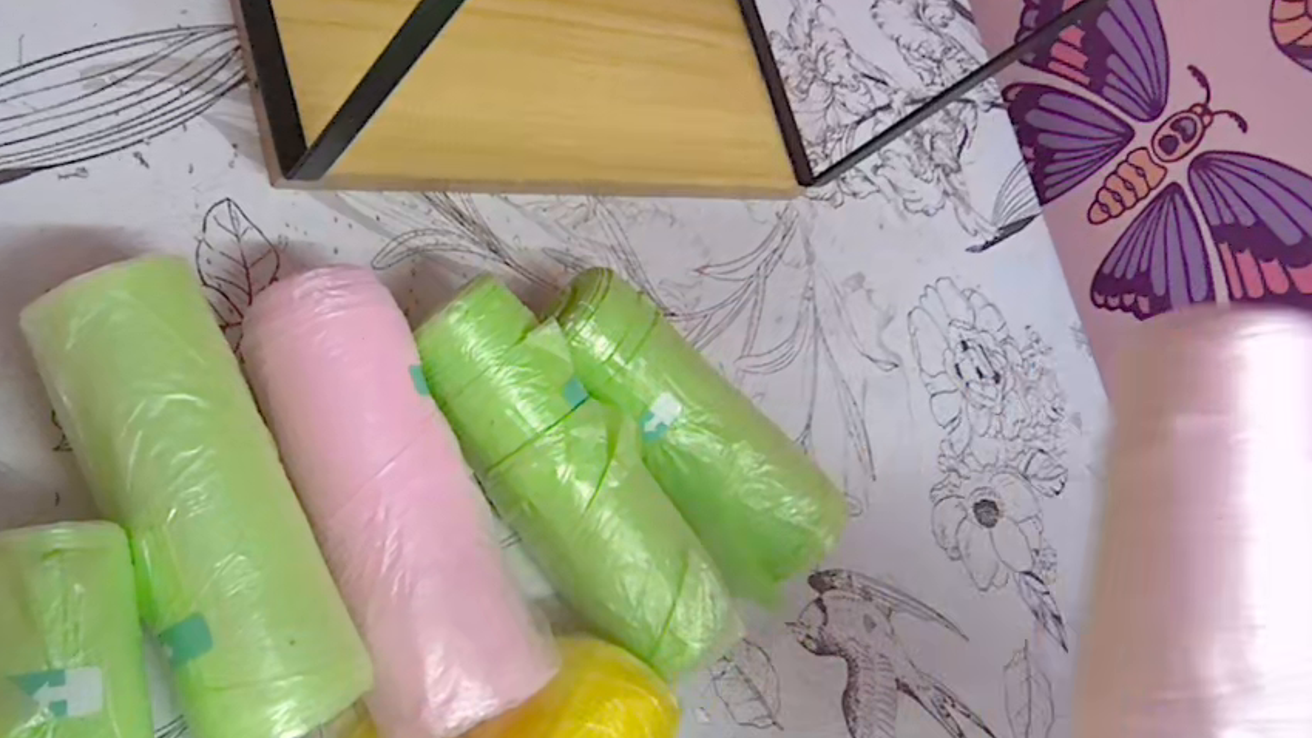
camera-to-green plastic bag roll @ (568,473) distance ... 13.9 inches
